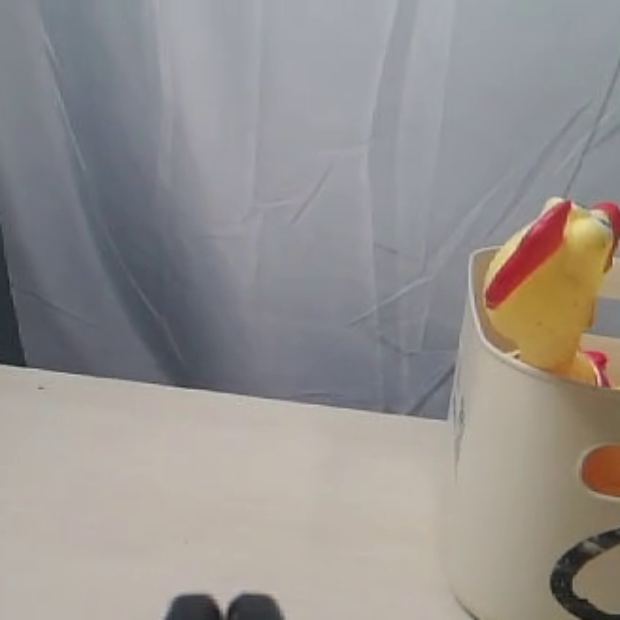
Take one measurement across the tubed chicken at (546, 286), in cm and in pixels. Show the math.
Physical size ≈ 4.0 cm
Endpoints: (486, 280), (596, 292)
Size in pixels = sqrt((596 - 486)^2 + (292 - 280)^2) = 111 px
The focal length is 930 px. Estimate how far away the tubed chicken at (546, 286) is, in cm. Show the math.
Distance = focal length * physical size / size in pixels = 930 * 4.0 / 111 = 33.5 cm
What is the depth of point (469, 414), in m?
0.47
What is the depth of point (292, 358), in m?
0.88
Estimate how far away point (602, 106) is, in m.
0.73
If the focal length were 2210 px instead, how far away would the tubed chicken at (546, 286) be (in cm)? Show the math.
Distance = focal length * physical size / size in pixels = 2210 * 4.0 / 111 = 79.6 cm
